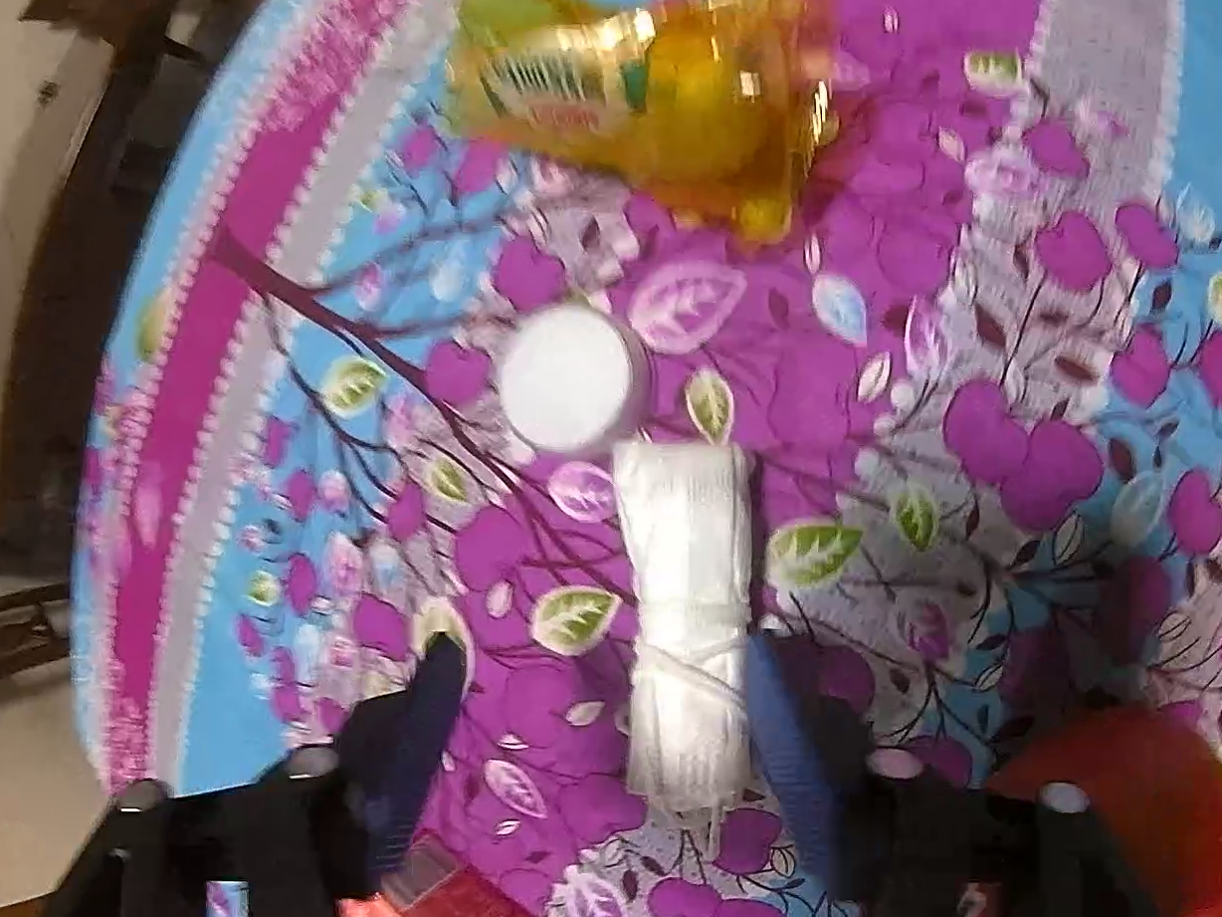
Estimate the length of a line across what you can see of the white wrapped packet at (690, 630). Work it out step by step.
Real size ≈ 2.7 cm
Edge pixels: (637, 633), (748, 628)
Size in the image = sqrt((748 - 637)^2 + (633 - 628)^2) = 111 px
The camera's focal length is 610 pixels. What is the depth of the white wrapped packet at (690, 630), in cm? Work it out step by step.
Distance = focal length * real size / size in the image = 610 * 2.7 / 111 = 14.8 cm
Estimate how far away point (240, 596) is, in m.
0.248
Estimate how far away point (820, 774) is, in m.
0.074
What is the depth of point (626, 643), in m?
0.167
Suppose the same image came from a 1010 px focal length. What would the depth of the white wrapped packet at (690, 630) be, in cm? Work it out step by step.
Distance = focal length * real size / size in the image = 1010 * 2.7 / 111 = 24.6 cm
